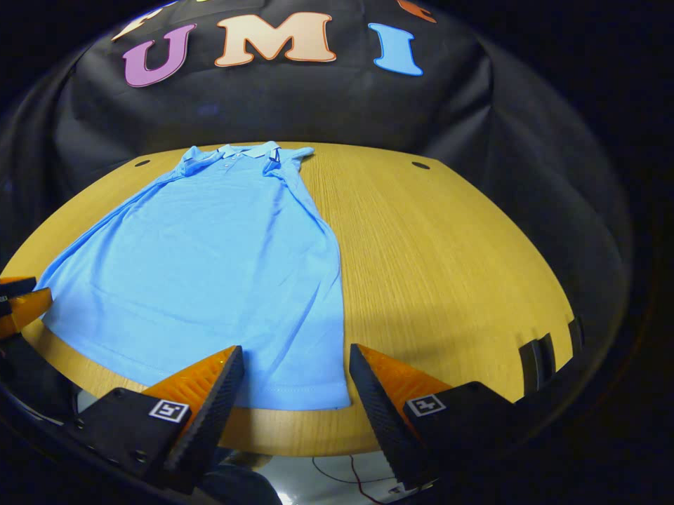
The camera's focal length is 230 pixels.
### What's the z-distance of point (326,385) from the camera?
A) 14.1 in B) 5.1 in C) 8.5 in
B

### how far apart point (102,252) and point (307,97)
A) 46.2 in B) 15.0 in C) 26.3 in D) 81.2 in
C

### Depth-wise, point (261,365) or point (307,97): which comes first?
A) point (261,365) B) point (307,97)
A

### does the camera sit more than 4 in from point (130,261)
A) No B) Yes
B

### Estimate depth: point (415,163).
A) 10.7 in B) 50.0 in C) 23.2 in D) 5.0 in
C

